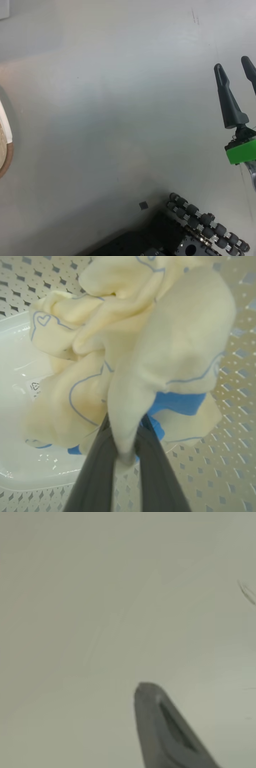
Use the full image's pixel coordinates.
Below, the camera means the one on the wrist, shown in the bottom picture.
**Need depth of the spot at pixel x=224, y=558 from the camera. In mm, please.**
634 millimeters, roughly.

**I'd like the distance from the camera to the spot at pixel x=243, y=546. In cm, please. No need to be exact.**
Its depth is about 65 centimeters.

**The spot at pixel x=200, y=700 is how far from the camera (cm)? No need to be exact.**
Depth: 49 centimeters.

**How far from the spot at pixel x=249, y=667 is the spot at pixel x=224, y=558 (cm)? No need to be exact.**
19 centimeters or so.

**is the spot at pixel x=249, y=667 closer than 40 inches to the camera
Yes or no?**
Yes

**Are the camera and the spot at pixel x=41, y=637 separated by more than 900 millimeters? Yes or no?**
No

